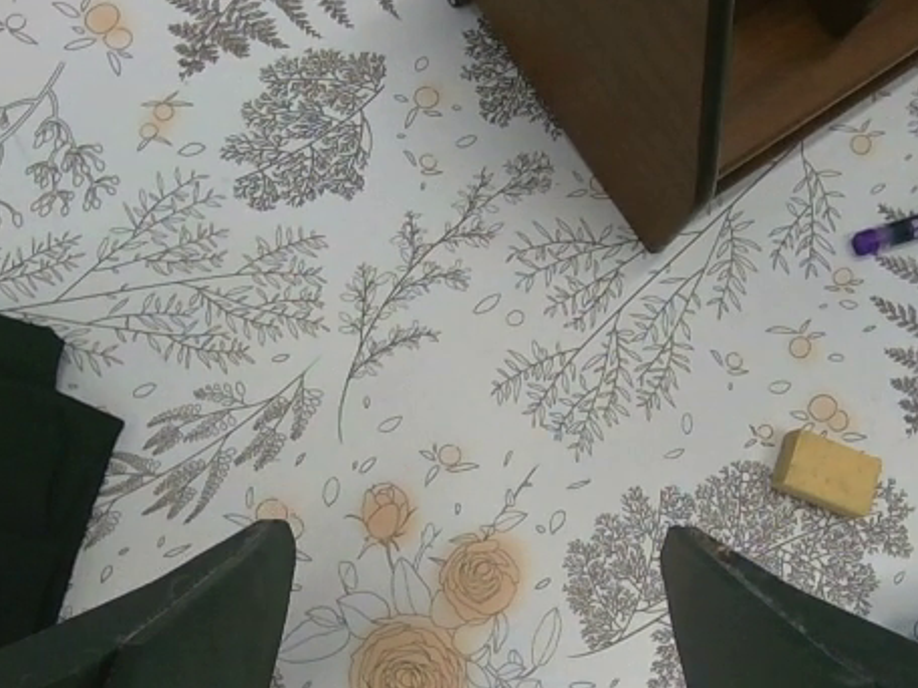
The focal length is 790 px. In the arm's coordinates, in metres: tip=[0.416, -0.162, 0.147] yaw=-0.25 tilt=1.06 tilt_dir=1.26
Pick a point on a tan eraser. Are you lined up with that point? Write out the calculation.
Tan eraser: at (824, 473)
Where the gripper would land if lowered straight down: (443, 563)
Gap right in the picture ~ 0.133 m
Gap up in the picture ~ 0.031 m
Picture right, in the arm's axes = (cos(yaw), sin(yaw)) = (cos(-0.25), sin(-0.25)) = (0.969, -0.247)
Picture up, in the arm's axes = (-sin(yaw), cos(yaw)) = (0.247, 0.969)
Move = gap right * picture right + gap up * picture up = 0.133 * (0.969, -0.247) + 0.031 * (0.247, 0.969) = (0.137, -0.003) m
New position = tip + move = (0.416, -0.162) + (0.137, -0.003) = (0.553, -0.165) m
Length of the move = sqrt(0.137**2 + (-0.003)**2) = 0.137 m
Lined up (within 0.02 m)? 0.137 >= 0.02, so no
